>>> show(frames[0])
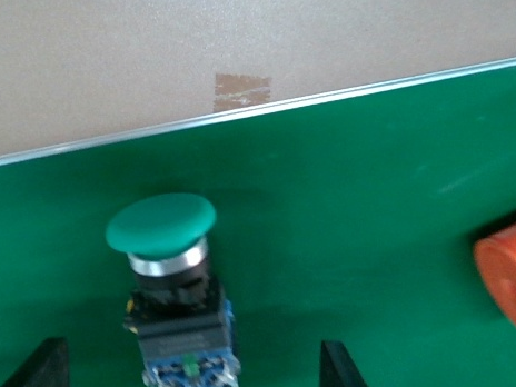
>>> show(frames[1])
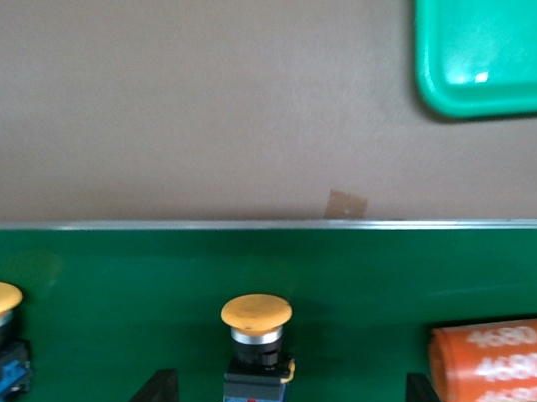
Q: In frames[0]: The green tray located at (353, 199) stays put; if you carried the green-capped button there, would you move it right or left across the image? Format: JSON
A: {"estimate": "right"}
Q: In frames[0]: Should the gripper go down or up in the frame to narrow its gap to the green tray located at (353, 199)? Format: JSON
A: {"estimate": "up"}
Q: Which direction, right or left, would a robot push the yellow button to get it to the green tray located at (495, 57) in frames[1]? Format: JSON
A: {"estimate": "right"}
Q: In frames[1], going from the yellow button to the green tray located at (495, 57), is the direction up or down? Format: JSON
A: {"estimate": "up"}
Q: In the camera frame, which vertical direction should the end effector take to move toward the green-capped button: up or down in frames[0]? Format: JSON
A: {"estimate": "up"}
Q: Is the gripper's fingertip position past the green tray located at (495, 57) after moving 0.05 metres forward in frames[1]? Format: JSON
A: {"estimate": false}
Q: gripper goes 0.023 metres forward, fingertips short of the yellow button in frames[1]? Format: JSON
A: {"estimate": true}
